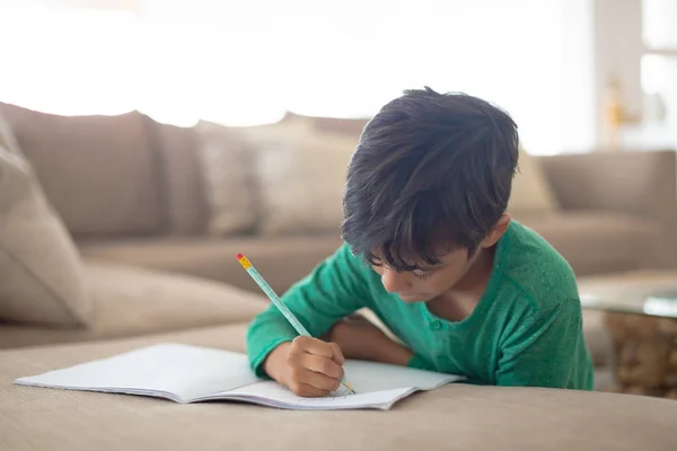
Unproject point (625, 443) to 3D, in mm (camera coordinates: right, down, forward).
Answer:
(241, 184, 711)

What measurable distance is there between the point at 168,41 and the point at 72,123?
3.90 ft

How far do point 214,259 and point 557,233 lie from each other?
1.15 m

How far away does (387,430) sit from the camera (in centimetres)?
74

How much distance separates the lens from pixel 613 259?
9.66 ft

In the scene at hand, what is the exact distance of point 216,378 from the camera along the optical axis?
1.00 metres

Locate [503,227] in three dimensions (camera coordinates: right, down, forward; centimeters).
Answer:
(19, 0, 95)

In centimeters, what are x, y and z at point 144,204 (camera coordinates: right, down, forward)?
(-61, -7, 269)

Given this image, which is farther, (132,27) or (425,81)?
(425,81)

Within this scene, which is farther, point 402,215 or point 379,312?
point 379,312

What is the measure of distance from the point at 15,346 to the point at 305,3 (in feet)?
9.61

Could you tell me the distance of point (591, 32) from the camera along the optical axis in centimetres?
486

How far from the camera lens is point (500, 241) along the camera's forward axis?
1053 mm

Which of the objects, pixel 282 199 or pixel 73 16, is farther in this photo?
pixel 73 16

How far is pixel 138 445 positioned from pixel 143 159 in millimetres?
2071

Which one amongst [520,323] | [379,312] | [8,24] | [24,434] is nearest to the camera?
[24,434]

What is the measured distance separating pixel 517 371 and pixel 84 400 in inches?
19.6

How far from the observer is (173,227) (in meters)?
2.74

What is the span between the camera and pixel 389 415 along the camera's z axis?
80 cm

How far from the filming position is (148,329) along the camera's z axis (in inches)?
60.9

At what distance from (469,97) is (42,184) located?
72.9 inches

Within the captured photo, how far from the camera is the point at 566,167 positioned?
3.43 metres

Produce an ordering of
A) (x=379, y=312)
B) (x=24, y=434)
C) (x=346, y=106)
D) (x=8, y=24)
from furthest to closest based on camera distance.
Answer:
1. (x=346, y=106)
2. (x=8, y=24)
3. (x=379, y=312)
4. (x=24, y=434)
